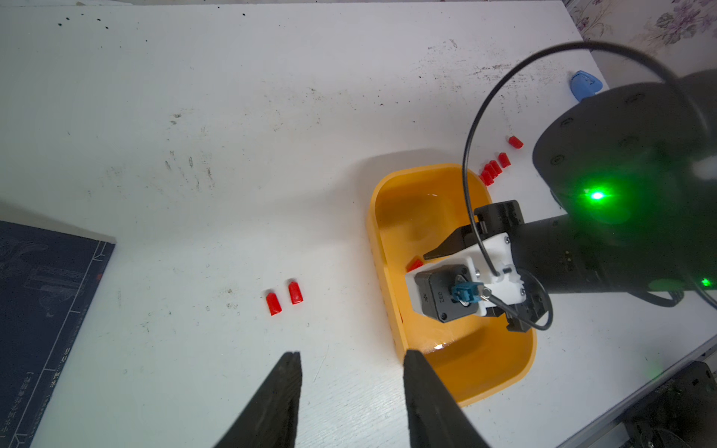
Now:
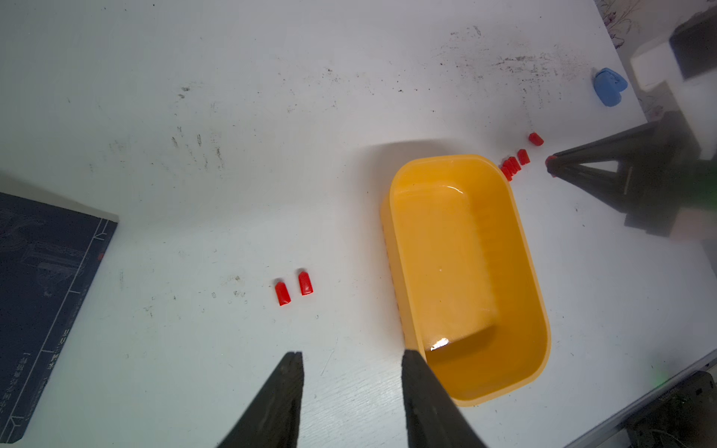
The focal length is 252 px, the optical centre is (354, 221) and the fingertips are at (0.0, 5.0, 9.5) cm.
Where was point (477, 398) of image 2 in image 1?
[469, 398]
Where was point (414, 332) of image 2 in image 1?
[400, 338]
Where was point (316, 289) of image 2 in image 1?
[306, 298]
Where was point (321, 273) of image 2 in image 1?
[311, 282]
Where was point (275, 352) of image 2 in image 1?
[268, 361]
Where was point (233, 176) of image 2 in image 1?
[224, 194]
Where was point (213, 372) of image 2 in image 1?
[207, 383]
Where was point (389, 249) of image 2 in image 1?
[375, 257]
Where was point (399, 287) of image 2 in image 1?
[386, 294]
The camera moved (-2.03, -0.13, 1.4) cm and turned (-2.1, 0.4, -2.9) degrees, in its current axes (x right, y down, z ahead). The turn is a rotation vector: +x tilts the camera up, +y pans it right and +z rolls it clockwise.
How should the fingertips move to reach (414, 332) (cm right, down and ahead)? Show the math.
Same point in image 1: (400, 338)
Lens distortion: small
Corrected for the turn = (400, 338) rotated by (2.1, -0.4, 2.9) degrees = (392, 329)
Shift in x = 392 - 414 = -22 px
Pixels from centre = 392 - 354 = 38 px
Depth = (focal length × move right - pixels from centre × move ahead) / shift = (252 × (-2.03) - 38 × 1.4) / (-22) = (-511.56 - 53.2) / (-22) = -564.76 / (-22) = 25.7 cm
Right of the camera ≈ 6.1 cm
Down from the camera ≈ 10.7 cm
From the fingertips = (right, down, depth) - fingertips = (6.1, 10.7, 25.7) - (0.0, 5.0, 9.5) = (6.1, 5.7, 16.2) cm
Would the fingertips close on that exact spot? no
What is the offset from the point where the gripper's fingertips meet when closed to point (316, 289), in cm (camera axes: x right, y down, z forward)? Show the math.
Same point in image 1: (306, 298)
Lens distortion: small
Corrected for the turn = (306, 298) rotated by (2.1, -0.4, 2.9) degrees = (301, 286)
Shift in x = 301 - 316 = -15 px
Pixels from centre = 301 - 354 = -53 px
Depth = (focal length × move right - pixels from centre × move ahead) / shift = (252 × (-2.03) - (-53) × 1.4) / (-15) = (-511.56 - (-74.2)) / (-15) = -437.36 / (-15) = 29.2 cm
Right of the camera ≈ -4.4 cm
Down from the camera ≈ 7.5 cm
From the fingertips = (right, down, depth) - fingertips = (-4.4, 7.5, 29.2) - (0.0, 5.0, 9.5) = (-4.4, 2.5, 19.7) cm
Would the fingertips close on that exact spot? no
